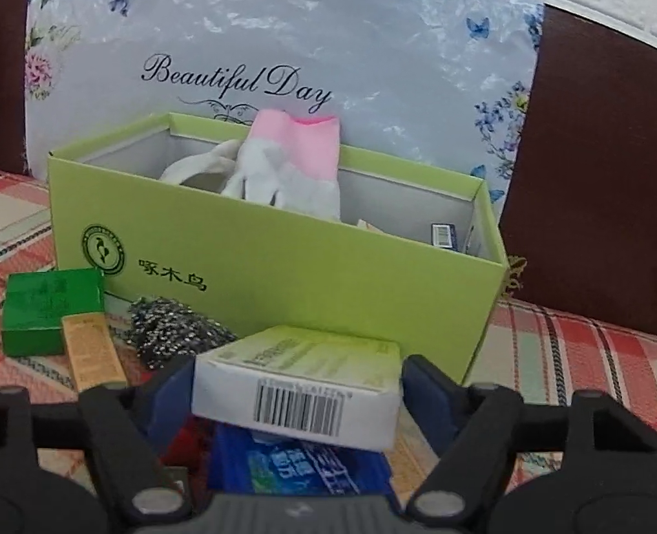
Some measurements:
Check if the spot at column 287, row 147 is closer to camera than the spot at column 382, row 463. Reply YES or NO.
NO.
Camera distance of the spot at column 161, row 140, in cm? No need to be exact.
39 cm.
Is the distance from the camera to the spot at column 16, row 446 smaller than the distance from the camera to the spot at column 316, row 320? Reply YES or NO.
YES.
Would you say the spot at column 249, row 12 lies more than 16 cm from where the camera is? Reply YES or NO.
YES.
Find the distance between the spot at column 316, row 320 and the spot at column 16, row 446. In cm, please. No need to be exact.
20 cm.
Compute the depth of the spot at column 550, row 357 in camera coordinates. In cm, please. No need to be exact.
32 cm.
